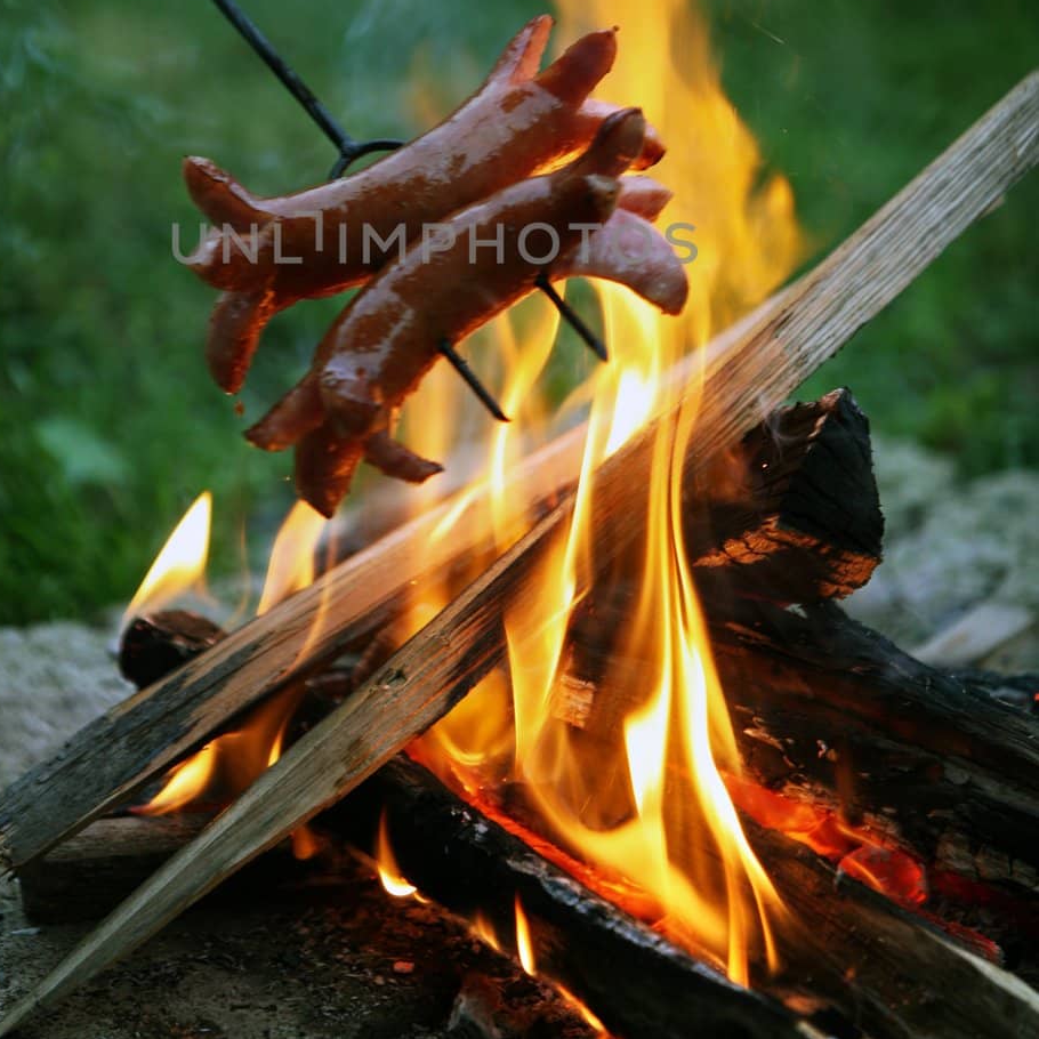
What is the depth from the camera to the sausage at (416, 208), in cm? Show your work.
Opposite edges: (213, 310), (663, 156)
True size parallel to the image plane: about 14.3 cm
Size in the image = sqrt((663 - 213)^2 + (310 - 156)^2) = 476 px
Focal length: about 4690 px
Distance = focal length * true size / size in the image = 4690 * 14.3 / 476 = 140.9 cm
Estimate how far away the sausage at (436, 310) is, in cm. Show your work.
Opposite edges: (249, 439), (643, 176)
True size parallel to the image plane: about 14.0 cm
Size in the image = sqrt((643 - 249)^2 + (439 - 176)^2) = 474 px
Distance = focal length * true size / size in the image = 4690 * 14.0 / 474 = 138.5 cm
